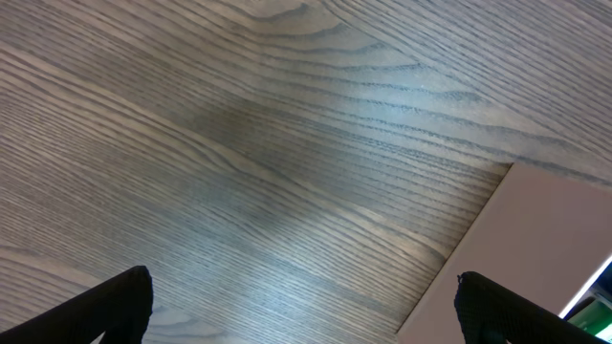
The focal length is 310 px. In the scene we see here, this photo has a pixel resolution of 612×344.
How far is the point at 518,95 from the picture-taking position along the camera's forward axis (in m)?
0.232

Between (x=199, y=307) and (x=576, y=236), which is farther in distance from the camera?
(x=199, y=307)

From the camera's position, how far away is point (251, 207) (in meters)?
0.257

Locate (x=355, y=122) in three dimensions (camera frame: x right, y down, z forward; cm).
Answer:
(3.7, -3.9, 23.9)

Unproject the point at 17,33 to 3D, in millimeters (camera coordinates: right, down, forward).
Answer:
(-213, -103, 227)

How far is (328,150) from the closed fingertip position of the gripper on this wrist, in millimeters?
159

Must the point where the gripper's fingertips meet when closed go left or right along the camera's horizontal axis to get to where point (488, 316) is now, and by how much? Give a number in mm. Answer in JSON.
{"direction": "right", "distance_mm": 48}

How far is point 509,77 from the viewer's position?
230 mm

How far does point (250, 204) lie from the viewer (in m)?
0.256

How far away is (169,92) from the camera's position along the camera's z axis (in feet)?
0.771

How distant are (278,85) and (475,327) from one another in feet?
0.641

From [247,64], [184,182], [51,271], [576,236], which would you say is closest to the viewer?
[576,236]

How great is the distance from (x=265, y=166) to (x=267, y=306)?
0.423 feet

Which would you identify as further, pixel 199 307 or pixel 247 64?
pixel 199 307

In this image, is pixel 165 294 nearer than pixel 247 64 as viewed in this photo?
No

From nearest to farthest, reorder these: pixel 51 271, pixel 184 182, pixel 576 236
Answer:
1. pixel 576 236
2. pixel 184 182
3. pixel 51 271

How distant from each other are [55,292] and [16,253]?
0.156 feet

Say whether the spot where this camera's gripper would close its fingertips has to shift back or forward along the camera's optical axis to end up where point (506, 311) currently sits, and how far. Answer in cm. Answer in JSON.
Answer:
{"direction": "back", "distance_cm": 2.3}

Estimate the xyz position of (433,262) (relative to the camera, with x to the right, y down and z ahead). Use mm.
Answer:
(109, 77, 266)

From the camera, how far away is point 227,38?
22.5 centimetres

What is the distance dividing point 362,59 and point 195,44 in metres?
0.123

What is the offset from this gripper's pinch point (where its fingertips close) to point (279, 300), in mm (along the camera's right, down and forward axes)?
(-24, 80, 182)

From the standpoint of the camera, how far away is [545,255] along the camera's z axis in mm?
181

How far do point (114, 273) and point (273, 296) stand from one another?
0.142 metres

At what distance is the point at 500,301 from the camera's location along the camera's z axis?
7.4 centimetres

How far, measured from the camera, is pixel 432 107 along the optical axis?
0.235 m

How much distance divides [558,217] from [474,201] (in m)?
0.069
